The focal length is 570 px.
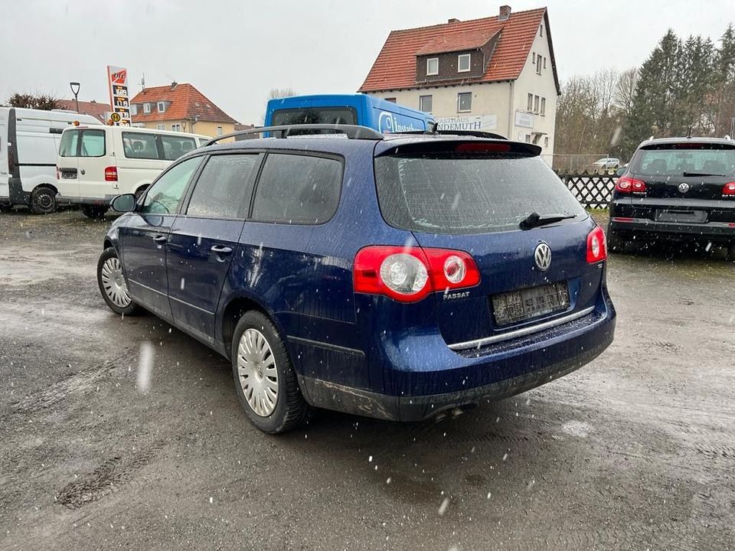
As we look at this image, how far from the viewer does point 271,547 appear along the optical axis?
2291 millimetres

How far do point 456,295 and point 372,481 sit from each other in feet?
3.30

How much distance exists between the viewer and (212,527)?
241 centimetres

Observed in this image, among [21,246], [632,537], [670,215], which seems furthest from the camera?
[21,246]

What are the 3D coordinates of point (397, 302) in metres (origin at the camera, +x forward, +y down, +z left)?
(2.45, 0.12, -0.13)

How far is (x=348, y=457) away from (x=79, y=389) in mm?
2026

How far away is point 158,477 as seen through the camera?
2.79 m

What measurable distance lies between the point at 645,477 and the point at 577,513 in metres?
0.52

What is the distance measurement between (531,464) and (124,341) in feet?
11.4

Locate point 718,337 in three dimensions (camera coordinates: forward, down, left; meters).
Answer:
(4.96, 0.54, -3.04)

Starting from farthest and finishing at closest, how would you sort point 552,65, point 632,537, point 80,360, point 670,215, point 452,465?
point 552,65
point 670,215
point 80,360
point 452,465
point 632,537

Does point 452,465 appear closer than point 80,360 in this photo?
Yes

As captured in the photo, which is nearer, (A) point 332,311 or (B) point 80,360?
(A) point 332,311

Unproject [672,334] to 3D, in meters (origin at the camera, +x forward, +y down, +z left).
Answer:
(5.05, 0.52, -2.69)

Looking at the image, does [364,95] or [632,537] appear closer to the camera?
[632,537]

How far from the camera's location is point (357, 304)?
2527 mm

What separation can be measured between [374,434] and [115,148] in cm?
1124

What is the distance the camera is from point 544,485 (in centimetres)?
272

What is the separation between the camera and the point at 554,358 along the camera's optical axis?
112 inches

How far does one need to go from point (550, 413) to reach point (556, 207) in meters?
1.26

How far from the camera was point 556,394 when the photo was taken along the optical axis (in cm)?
377

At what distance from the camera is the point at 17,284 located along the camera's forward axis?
279 inches

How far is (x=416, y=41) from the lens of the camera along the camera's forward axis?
142 ft
